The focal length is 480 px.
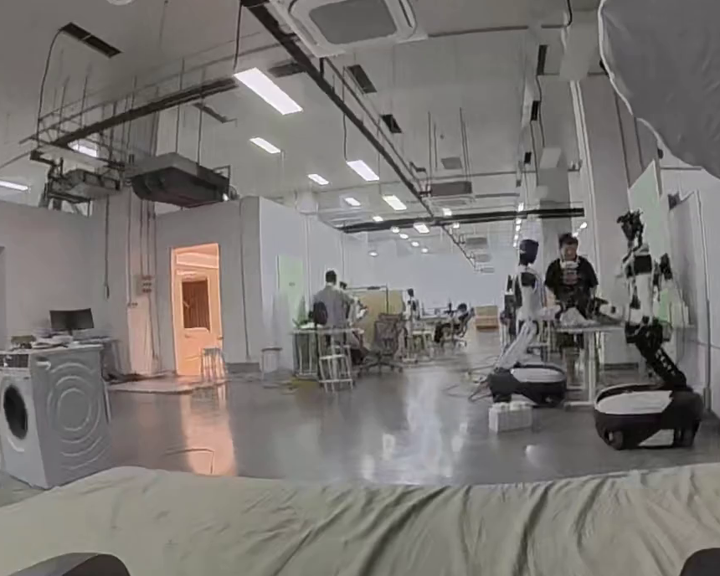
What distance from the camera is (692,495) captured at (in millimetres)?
845

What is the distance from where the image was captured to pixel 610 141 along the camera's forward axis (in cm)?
562.0

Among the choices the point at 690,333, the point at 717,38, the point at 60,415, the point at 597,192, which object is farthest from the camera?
the point at 597,192

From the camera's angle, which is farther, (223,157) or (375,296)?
(223,157)

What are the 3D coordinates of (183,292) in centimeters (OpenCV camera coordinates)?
(-313.9, 4.5, 813.2)

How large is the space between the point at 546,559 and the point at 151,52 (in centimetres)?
795.4

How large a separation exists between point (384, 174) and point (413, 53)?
2.256m

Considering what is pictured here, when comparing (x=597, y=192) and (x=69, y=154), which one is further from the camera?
(x=69, y=154)

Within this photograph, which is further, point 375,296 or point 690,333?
point 375,296

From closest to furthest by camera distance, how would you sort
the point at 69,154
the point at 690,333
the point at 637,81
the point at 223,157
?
the point at 637,81
the point at 690,333
the point at 69,154
the point at 223,157

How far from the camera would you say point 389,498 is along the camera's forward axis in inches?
44.17

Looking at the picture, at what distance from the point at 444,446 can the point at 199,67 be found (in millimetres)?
6640

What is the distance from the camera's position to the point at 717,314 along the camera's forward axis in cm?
274.1

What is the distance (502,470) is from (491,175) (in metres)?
6.551

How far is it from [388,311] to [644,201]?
4339mm

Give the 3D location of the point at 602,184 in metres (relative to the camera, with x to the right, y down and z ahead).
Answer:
(3.144, -1.417, 5.622)

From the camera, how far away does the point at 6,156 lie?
7180mm

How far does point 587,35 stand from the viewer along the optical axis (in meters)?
3.859

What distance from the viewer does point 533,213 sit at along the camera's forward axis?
7383mm

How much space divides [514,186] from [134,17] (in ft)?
21.833

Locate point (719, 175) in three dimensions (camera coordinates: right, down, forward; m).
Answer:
(1.011, -0.348, 1.074)

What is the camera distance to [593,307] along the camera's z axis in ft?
8.942

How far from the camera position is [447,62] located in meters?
7.292
